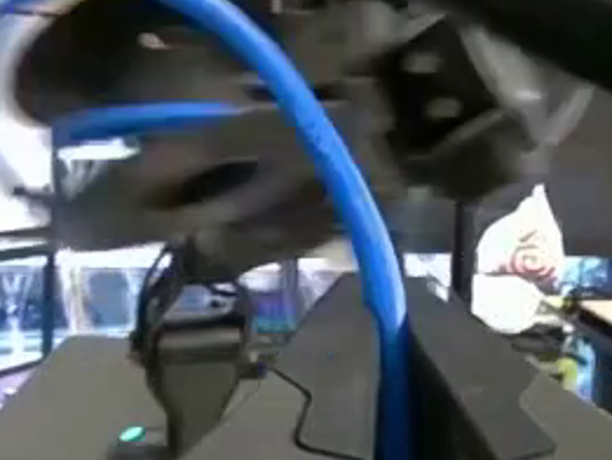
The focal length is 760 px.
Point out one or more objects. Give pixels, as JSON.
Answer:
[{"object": "blue cord", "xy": [392, 367]}, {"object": "reel", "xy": [97, 80]}]

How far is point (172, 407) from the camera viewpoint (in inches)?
24.82

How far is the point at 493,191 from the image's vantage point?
274 millimetres

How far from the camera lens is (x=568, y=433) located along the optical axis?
0.208 feet

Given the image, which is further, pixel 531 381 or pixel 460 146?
pixel 460 146

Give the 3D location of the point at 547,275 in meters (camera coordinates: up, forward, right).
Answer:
(-0.182, 3.107, 0.989)

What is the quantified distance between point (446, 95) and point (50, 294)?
3.244 meters

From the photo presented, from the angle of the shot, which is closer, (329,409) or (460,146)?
(329,409)

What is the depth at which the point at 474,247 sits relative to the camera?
146.0 centimetres

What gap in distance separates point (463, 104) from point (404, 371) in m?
0.188

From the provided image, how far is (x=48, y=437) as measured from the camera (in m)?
1.026

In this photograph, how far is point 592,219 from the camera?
345.7 cm

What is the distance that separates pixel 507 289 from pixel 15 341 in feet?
6.853

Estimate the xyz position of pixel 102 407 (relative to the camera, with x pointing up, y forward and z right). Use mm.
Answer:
(-259, 1136, -300)

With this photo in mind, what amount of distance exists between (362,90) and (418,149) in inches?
1.17

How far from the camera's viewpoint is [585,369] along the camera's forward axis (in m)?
3.031

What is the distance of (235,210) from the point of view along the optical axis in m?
0.229
